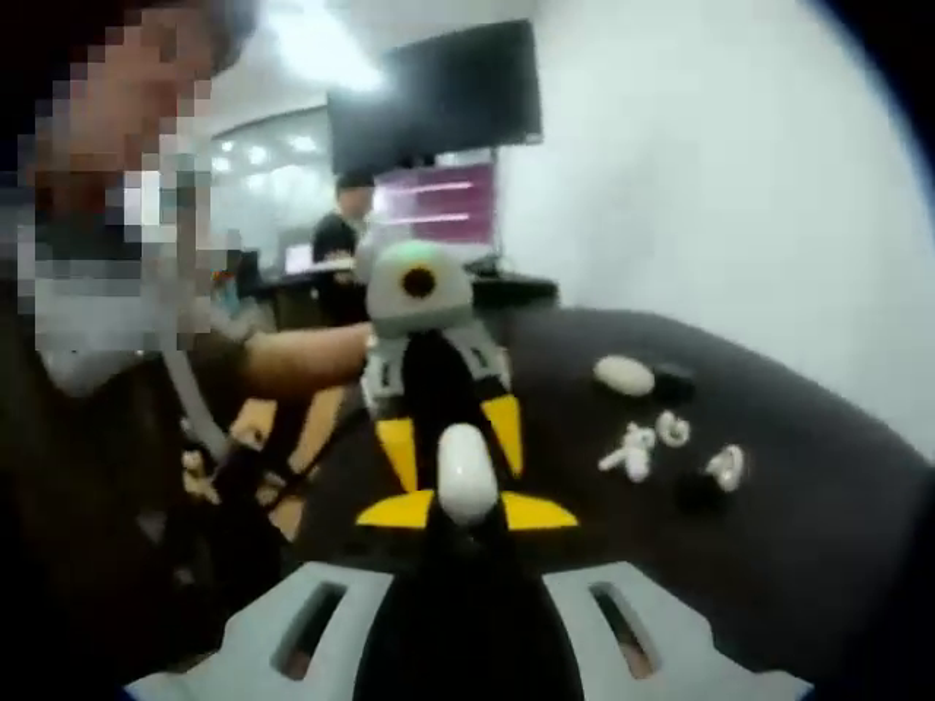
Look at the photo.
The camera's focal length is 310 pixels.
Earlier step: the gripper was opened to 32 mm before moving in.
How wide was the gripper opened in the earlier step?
32 mm

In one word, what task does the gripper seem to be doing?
Grasping

which is deeper the white charging case at (x=468, y=476) or the dark monitor at (x=439, y=95)
the dark monitor

Give your best guess for how wide the white charging case at (x=468, y=476) is.
0.9 in

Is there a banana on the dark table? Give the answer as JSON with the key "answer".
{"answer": "no"}

Quick check: how far is the small black case at (x=674, y=384) from the dark monitor at (x=439, y=95)?
30.3 in

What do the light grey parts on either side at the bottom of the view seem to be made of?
Hard plastic

